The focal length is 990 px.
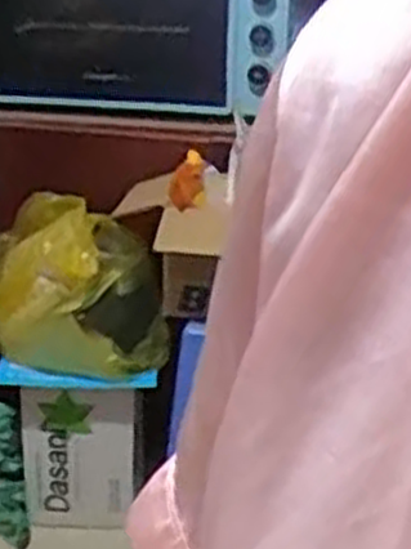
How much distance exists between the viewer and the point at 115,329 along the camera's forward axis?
1.757 metres

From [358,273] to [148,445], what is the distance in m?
1.686

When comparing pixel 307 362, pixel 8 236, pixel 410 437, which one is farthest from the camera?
pixel 8 236

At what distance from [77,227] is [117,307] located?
0.169 m

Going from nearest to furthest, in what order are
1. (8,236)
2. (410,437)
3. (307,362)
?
(410,437)
(307,362)
(8,236)

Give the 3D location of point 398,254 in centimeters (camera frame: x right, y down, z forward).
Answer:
(4.1, -0.4, 21.7)

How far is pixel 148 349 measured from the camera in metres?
1.785

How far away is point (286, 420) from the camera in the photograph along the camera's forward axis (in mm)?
225

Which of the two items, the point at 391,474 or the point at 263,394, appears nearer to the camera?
the point at 391,474

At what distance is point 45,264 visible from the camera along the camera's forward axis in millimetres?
1781

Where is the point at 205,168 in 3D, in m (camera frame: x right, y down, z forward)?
(-0.001, -0.174, 1.680)

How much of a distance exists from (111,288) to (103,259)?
0.053 m

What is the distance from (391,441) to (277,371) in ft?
0.112

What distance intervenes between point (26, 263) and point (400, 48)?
5.256ft

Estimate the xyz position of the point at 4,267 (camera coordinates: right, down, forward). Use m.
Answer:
(-0.369, -0.013, 1.807)

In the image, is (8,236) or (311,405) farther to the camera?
(8,236)

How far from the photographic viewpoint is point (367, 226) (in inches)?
8.66

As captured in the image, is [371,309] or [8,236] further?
[8,236]

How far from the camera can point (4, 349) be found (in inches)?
69.33

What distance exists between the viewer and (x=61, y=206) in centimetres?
180.8

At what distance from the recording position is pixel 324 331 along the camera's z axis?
0.223 meters

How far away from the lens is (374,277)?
0.218m

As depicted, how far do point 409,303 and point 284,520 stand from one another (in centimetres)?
5.5
